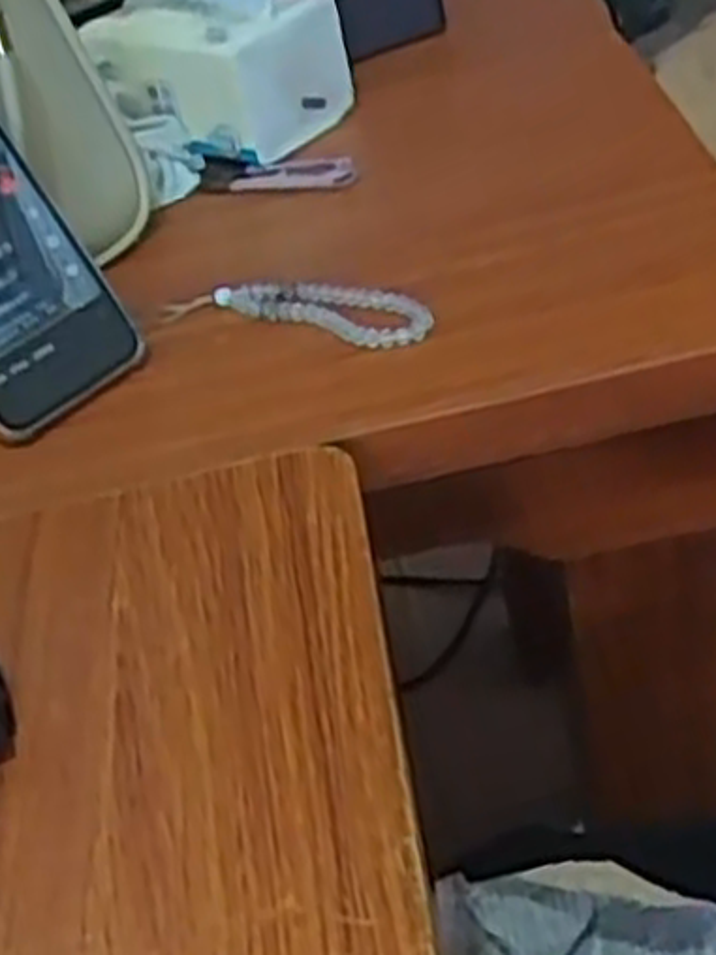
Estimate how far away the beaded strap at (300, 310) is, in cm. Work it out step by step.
Edges: (176, 303), (427, 338)
Actual size ≈ 11.6 cm
Apparent size = √((427 - 176)² + (338 - 303)²) = 253 px
Focal length ≈ 1290 px
Distance = focal length · actual size / apparent size = 1290 · 11.6 / 253 = 59.1 cm
